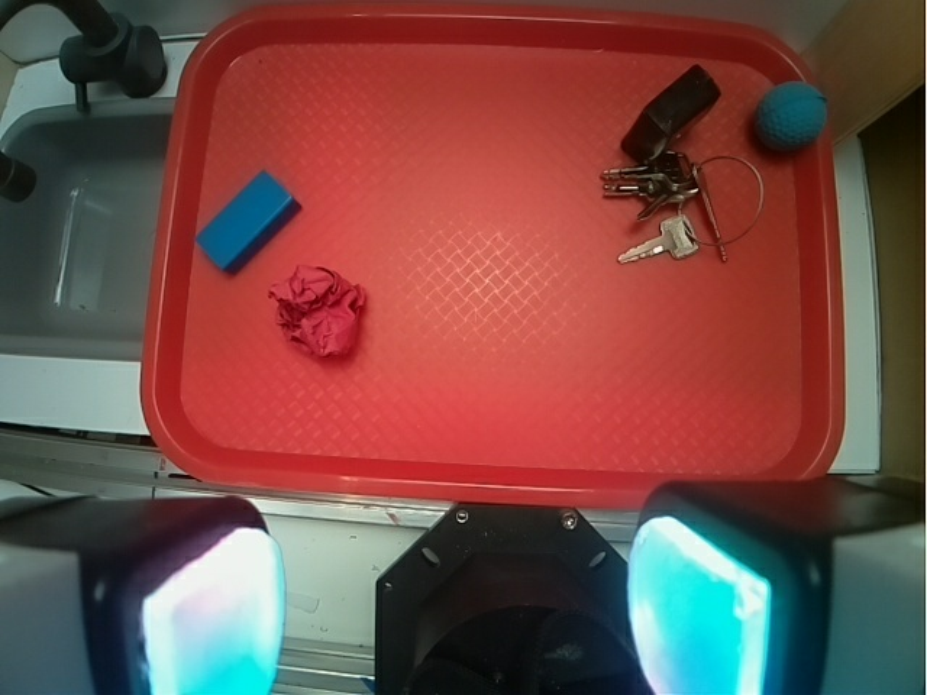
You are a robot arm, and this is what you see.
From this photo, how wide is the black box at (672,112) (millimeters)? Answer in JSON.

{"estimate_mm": 23}

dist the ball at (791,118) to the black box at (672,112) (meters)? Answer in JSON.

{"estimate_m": 0.078}

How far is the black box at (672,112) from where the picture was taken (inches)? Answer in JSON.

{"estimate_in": 10.1}

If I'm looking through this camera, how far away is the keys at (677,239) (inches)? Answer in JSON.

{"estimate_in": 11.2}

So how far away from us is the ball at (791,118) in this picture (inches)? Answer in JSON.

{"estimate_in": 10.3}

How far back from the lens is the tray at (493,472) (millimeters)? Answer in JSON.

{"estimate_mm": 273}

